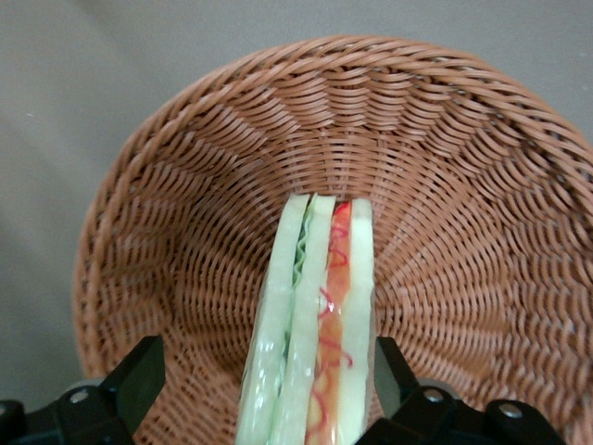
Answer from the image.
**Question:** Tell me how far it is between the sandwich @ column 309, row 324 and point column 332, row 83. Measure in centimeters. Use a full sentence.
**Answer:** distance from the sandwich @ column 309, row 324 to point column 332, row 83 is roughly 11.6 centimetres

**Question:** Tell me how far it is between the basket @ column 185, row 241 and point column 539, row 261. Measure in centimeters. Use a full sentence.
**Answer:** distance from the basket @ column 185, row 241 to point column 539, row 261 is roughly 21.3 centimetres

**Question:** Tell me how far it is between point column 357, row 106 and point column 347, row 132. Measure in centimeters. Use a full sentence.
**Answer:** distance from point column 357, row 106 to point column 347, row 132 is roughly 2.2 centimetres

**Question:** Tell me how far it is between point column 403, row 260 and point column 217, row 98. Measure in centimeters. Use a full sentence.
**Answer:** distance from point column 403, row 260 to point column 217, row 98 is roughly 14.2 centimetres

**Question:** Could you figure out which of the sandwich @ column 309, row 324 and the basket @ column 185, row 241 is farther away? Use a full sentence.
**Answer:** Comparing the sandwich @ column 309, row 324 with the basket @ column 185, row 241, the object at greater depth is the basket.

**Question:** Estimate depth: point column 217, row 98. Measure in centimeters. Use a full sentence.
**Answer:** Seen from the camera, point column 217, row 98 lies at a depth of 16.9 centimetres.

